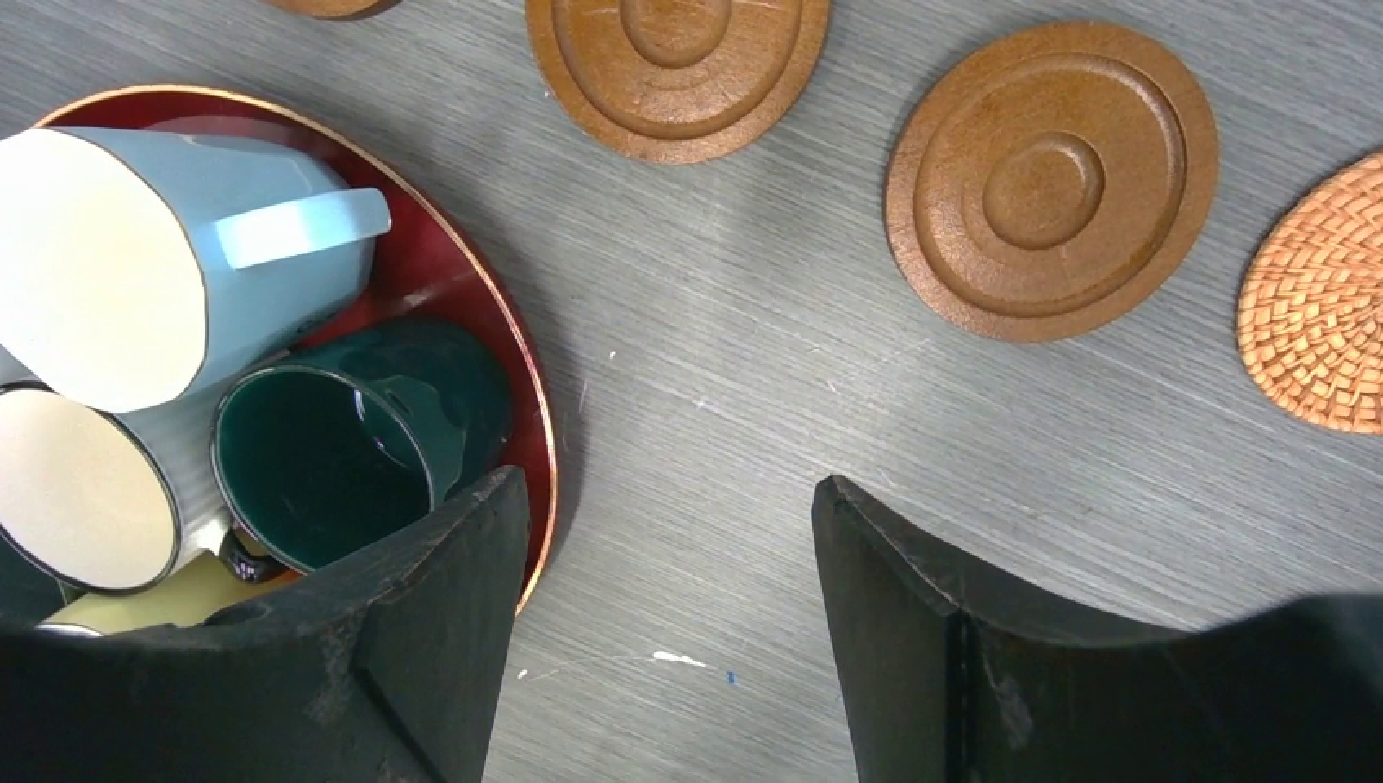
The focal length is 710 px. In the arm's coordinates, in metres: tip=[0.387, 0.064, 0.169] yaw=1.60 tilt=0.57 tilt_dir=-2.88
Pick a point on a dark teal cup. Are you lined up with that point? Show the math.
Dark teal cup: pixel (318, 465)
Going straight down, the gripper lands at: (729, 328)
Gap right in the image ≈ -0.166 m
Gap up in the image ≈ -0.054 m
Image right, in the arm's axes = (cos(yaw), sin(yaw)) = (cos(1.60), sin(1.60)) = (-0.029, 1.000)
Image up, in the arm's axes = (-sin(yaw), cos(yaw)) = (-1.000, -0.029)
Move = gap right · image right + gap up · image up = -0.166 · (-0.029, 1.000) + (-0.054) · (-1.000, -0.029) = (0.059, -0.164) m
New position = tip + move = (0.387, 0.064) + (0.059, -0.164) = (0.446, -0.100) m
Distance to move = √(0.059² + (-0.164)²) = 0.174 m
Lined up (within 0.02 m)? 0.174 ≥ 0.02, so no
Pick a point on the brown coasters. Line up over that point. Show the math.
Brown coasters: pixel (1052, 180)
Going straight down, the gripper lands at: (729, 328)
Gap right in the image ≈ 0.116 m
Gap up in the image ≈ 0.061 m
Image right, in the arm's axes = (cos(yaw), sin(yaw)) = (cos(1.60), sin(1.60)) = (-0.029, 1.000)
Image up, in the arm's axes = (-sin(yaw), cos(yaw)) = (-1.000, -0.029)
Move = gap right · image right + gap up · image up = 0.116 · (-0.029, 1.000) + 0.061 · (-1.000, -0.029) = (-0.064, 0.114) m
New position = tip + move = (0.387, 0.064) + (-0.064, 0.114) = (0.323, 0.178) m
Distance to move = √((-0.064)² + 0.114²) = 0.131 m
Lined up before moving (within 0.02 m)? 0.131 ≥ 0.02, so no
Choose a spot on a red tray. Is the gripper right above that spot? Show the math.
Red tray: pixel (444, 278)
Going straight down, the gripper lands at: (729, 328)
Gap right in the image ≈ -0.123 m
Gap up in the image ≈ 0.019 m
Image right, in the arm's axes = (cos(yaw), sin(yaw)) = (cos(1.60), sin(1.60)) = (-0.029, 1.000)
Image up, in the arm's axes = (-sin(yaw), cos(yaw)) = (-1.000, -0.029)
Move = gap right · image right + gap up · image up = -0.123 · (-0.029, 1.000) + 0.019 · (-1.000, -0.029) = (-0.015, -0.124) m
New position = tip + move = (0.387, 0.064) + (-0.015, -0.124) = (0.372, -0.060) m
Distance to move = √((-0.015)² + (-0.124)²) = 0.125 m
Lined up (within 0.02 m)? 0.125 ≥ 0.02, so no
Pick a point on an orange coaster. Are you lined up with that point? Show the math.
Orange coaster: pixel (1318, 318)
Going straight down, the gripper lands at: (729, 328)
Gap right in the image ≈ 0.214 m
Gap up in the image ≈ 0.014 m
Image right, in the arm's axes = (cos(yaw), sin(yaw)) = (cos(1.60), sin(1.60)) = (-0.029, 1.000)
Image up, in the arm's axes = (-sin(yaw), cos(yaw)) = (-1.000, -0.029)
Move = gap right · image right + gap up · image up = 0.214 · (-0.029, 1.000) + 0.014 · (-1.000, -0.029) = (-0.020, 0.214) m
New position = tip + move = (0.387, 0.064) + (-0.020, 0.214) = (0.367, 0.278) m
Distance to move = √((-0.020)² + 0.214²) = 0.215 m
Lined up (within 0.02 m)? 0.215 ≥ 0.02, so no
